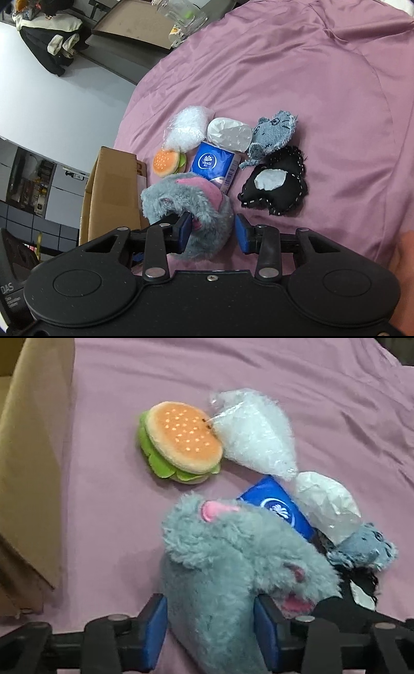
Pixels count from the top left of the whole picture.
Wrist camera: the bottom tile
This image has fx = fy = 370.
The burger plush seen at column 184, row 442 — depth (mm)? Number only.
226
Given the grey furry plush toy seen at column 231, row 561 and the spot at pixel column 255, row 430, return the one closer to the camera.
grey furry plush toy seen at column 231, row 561
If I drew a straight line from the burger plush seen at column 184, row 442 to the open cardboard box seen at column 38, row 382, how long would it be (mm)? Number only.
99
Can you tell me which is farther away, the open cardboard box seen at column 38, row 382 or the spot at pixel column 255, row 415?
spot at pixel column 255, row 415
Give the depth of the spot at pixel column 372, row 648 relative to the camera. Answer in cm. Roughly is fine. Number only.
8
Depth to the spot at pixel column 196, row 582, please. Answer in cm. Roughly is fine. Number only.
16
